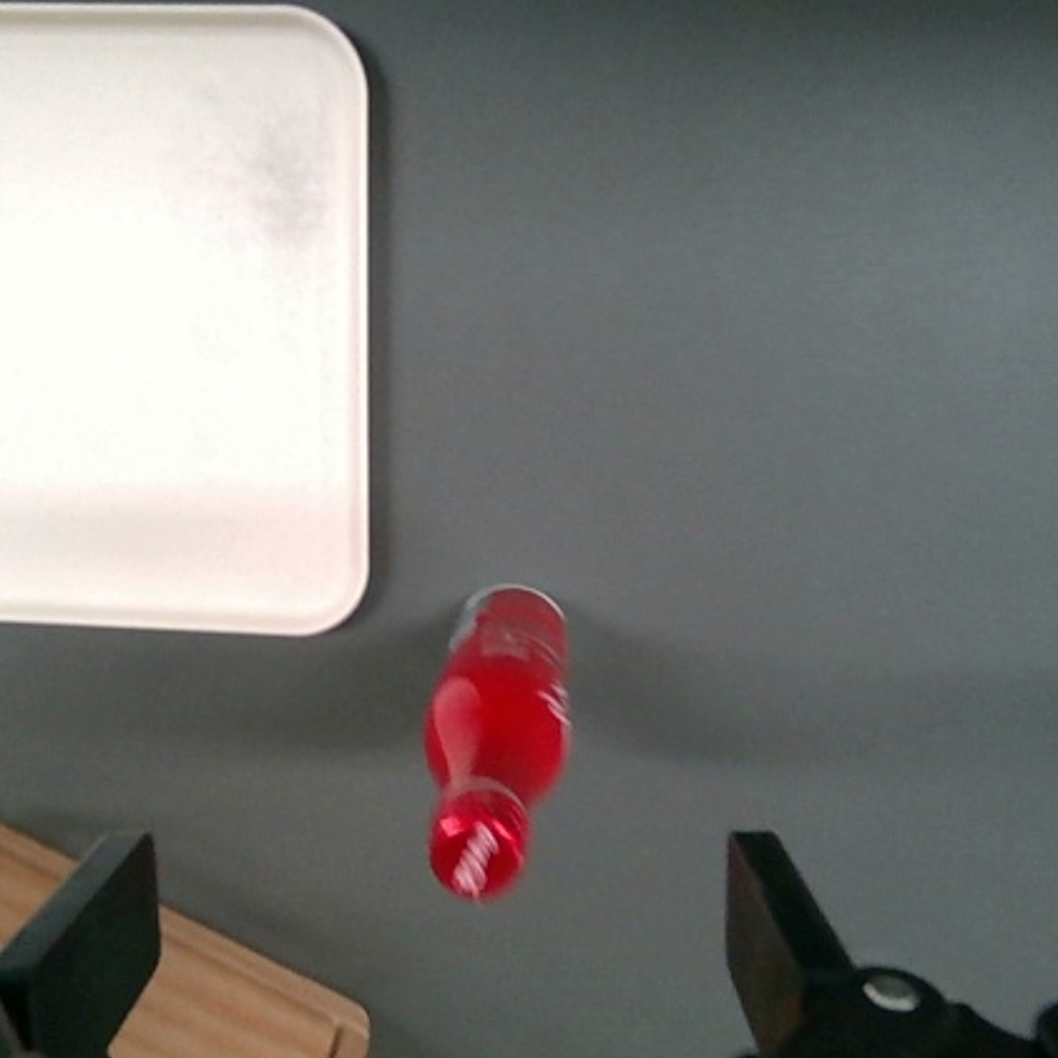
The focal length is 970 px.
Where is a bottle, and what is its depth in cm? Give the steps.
Location: (498, 707)
Opposite edges: (425, 743), (566, 743)
Apparent size = 566 - 425 = 141 px
Physical size ≈ 4.7 cm
Depth = focal length × physical size / apparent size = 970 × 4.7 / 141 = 32.3 cm
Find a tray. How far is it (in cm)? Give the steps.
Location: (23, 265)
Opposite edges: (21, 6), (21, 619)
Apparent size = 619 - 6 = 613 px
Physical size ≈ 26.9 cm
Depth = focal length × physical size / apparent size = 970 × 26.9 / 613 = 42.6 cm
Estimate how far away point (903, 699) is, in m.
0.443
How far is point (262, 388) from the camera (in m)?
0.428
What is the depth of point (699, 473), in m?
0.428
